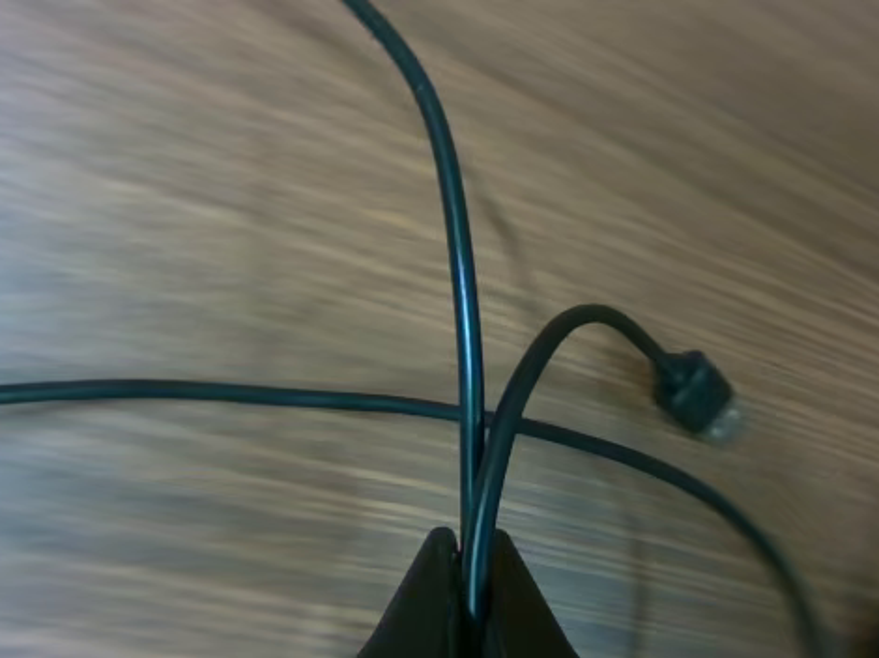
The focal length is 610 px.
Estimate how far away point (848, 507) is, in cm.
17.2
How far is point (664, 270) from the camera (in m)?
0.165
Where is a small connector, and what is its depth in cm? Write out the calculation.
Position in the image: (694, 393)
Edge pixels: (676, 421), (721, 376)
Span in pixels = √((721 − 676)² + (421 − 376)²) = 64 px
Actual span ≈ 1.7 cm
Distance = focal length × actual span / span in pixels = 610 × 1.7 / 64 = 16.2 cm
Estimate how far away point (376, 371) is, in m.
0.132
